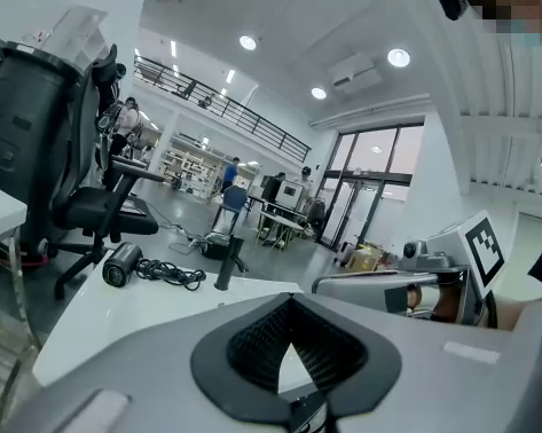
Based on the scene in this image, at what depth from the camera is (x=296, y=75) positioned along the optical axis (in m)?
4.419

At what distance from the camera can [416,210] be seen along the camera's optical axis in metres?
2.930

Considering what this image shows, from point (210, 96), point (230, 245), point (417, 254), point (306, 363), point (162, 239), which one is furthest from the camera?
point (210, 96)

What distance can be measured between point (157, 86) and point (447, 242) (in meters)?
6.453

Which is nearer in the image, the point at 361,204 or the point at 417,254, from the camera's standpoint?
the point at 417,254

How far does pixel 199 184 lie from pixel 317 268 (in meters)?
4.253

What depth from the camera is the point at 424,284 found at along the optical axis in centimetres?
10.7

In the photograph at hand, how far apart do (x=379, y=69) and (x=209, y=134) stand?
527.1 centimetres

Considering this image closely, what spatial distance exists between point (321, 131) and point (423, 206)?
4958 millimetres

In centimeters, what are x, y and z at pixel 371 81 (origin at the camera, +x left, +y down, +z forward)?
(-269.3, -372.5, 353.2)

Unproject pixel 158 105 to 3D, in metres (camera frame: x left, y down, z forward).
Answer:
(3.352, -3.185, 4.126)

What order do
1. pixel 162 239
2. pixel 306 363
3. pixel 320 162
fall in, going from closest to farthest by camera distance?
pixel 306 363 < pixel 162 239 < pixel 320 162

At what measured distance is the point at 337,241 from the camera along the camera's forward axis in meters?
4.819

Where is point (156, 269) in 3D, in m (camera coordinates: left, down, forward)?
(0.297, 0.137, 0.401)

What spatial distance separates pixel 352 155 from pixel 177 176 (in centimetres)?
560.4

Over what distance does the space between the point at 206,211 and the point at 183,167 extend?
2207mm

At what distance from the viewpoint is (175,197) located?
3.793 metres

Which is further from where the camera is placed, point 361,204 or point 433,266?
point 361,204

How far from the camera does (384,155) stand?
421.4cm

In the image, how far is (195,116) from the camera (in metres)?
4.642

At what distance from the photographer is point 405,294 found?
0.342ft

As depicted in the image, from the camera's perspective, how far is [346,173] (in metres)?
5.234

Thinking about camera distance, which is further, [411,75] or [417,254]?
[411,75]
